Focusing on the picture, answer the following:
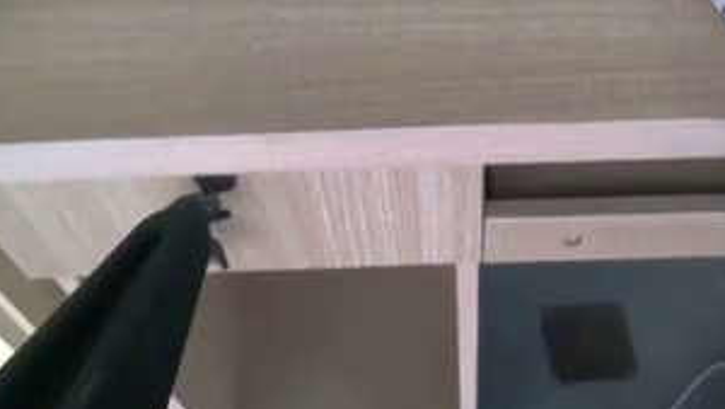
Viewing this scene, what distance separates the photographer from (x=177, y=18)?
0.444 metres

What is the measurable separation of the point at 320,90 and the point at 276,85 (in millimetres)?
22

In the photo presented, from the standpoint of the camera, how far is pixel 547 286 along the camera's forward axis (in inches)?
43.76

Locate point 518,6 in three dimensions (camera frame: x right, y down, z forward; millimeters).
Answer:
(85, -106, 428)

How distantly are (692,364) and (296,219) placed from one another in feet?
2.507

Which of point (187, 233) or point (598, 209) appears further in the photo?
point (598, 209)

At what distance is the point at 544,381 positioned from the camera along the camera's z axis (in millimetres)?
1033

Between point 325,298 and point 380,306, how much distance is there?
72 millimetres

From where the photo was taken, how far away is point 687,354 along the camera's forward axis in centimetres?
103.1

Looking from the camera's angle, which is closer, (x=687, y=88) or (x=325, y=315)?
(x=687, y=88)

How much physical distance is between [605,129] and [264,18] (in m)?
0.191

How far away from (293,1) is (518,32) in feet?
0.407

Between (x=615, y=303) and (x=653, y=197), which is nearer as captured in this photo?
(x=653, y=197)

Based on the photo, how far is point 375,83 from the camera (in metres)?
0.402

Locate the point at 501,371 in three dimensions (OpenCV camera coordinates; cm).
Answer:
(19.0, 22.8, 104.6)

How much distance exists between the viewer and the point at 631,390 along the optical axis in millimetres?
1011

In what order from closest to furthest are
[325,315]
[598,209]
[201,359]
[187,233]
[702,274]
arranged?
[187,233] → [598,209] → [201,359] → [325,315] → [702,274]

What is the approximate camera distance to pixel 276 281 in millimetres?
1040

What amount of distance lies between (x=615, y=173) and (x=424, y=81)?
0.151 meters

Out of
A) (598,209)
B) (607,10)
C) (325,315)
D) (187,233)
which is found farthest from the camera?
(325,315)

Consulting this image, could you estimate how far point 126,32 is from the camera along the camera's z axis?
0.441 metres

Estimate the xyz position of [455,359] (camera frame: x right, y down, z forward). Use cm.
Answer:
(11.6, 19.2, 95.5)

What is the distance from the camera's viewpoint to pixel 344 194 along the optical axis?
454mm
